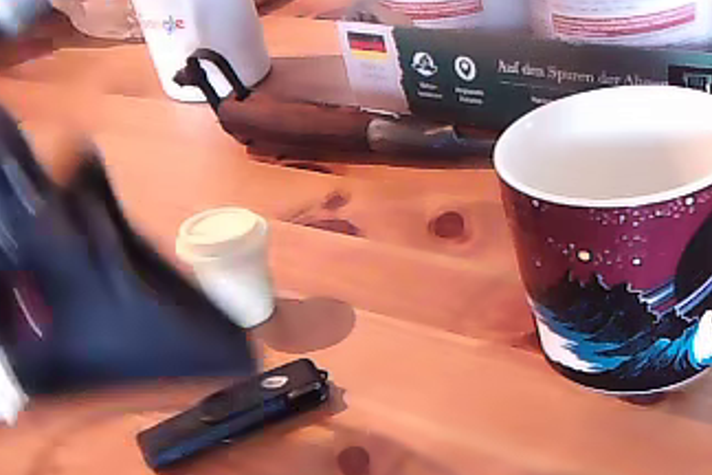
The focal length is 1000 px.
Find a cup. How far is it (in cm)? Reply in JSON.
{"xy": [225, 264], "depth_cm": 40.3}
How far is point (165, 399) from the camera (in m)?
0.395
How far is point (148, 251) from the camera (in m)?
0.334
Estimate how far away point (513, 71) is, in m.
0.507
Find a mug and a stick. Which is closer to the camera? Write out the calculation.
Mug: at (627, 238), depth ~ 30.9 cm
Stick: at (236, 414), depth ~ 36.4 cm
Comparison: 30.9 < 36.4
Closer to the camera: mug
